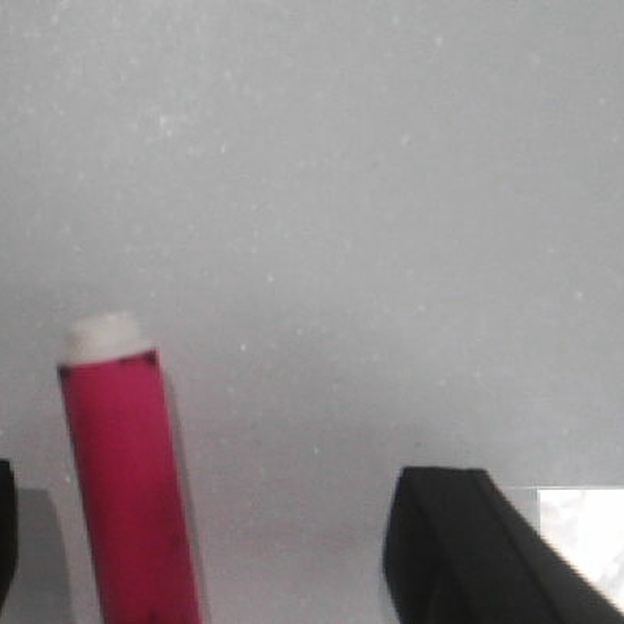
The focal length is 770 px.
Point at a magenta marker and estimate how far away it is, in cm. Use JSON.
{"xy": [111, 378], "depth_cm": 11.5}
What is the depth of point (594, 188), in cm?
12.3
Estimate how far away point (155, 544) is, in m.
0.119
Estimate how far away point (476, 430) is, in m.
0.126
